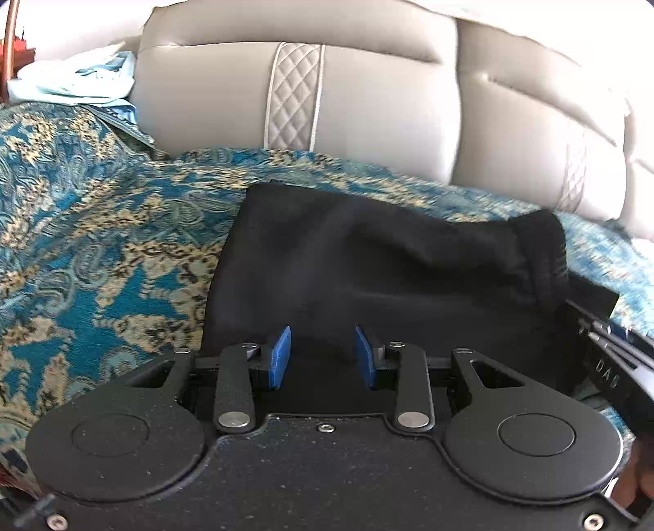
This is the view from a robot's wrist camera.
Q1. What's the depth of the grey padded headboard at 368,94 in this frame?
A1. About 495 mm

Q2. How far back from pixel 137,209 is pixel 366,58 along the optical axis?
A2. About 186 mm

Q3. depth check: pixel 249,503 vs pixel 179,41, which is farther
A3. Pixel 179,41

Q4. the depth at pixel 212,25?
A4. About 454 mm

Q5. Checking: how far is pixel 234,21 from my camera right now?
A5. About 452 mm

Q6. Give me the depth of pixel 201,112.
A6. About 487 mm

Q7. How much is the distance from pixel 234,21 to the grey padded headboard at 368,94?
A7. About 315 mm

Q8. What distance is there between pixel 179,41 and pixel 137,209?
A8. About 437 mm

